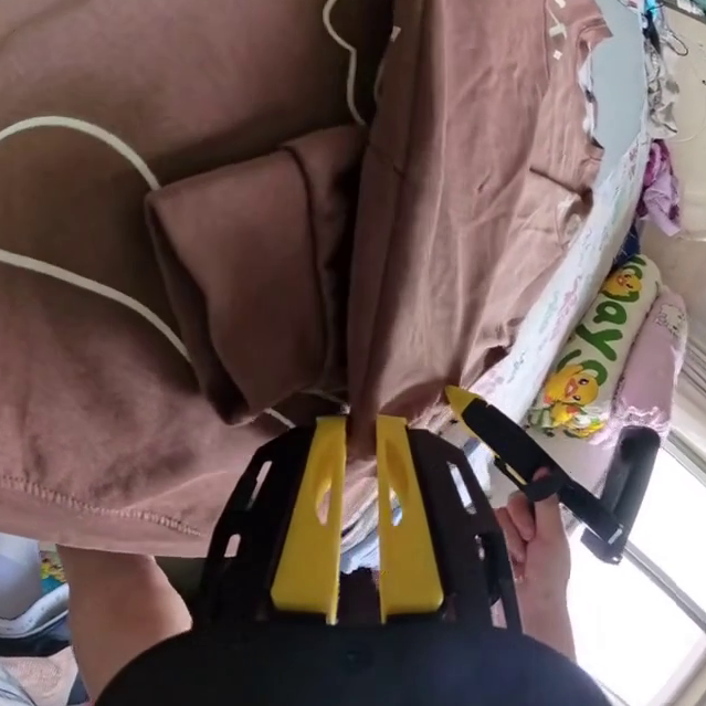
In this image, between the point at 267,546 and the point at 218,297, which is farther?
the point at 218,297

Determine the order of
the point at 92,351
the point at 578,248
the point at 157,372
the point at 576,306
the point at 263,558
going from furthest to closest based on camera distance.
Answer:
the point at 576,306 → the point at 578,248 → the point at 157,372 → the point at 92,351 → the point at 263,558

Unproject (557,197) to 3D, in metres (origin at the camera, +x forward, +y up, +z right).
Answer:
(0.327, 0.212, 0.255)

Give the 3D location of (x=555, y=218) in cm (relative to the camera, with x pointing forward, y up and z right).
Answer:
(35.0, 19.3, 26.5)

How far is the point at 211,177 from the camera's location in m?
0.098

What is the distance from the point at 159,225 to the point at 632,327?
159.5 centimetres

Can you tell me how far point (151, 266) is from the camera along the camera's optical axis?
0.338 ft

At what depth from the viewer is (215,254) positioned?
113 millimetres

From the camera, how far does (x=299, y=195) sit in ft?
0.399

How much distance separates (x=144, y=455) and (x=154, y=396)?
0.035m

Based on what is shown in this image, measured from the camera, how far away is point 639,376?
0.933 m

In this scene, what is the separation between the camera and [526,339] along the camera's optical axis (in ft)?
1.973

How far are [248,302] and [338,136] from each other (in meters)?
0.080

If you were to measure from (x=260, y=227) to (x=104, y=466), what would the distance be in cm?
13.1

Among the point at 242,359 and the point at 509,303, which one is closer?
the point at 242,359

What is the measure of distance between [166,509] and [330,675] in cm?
16.7

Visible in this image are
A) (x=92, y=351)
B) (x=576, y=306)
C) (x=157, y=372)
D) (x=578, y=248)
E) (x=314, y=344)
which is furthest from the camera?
(x=576, y=306)

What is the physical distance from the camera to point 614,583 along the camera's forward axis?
1050 millimetres

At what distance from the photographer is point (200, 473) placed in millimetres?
161

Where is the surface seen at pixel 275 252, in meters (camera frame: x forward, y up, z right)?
(0.128, 0.043, -0.032)

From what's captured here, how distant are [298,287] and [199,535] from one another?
17.7cm

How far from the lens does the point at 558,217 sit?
1.171 ft

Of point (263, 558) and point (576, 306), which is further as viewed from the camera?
point (576, 306)
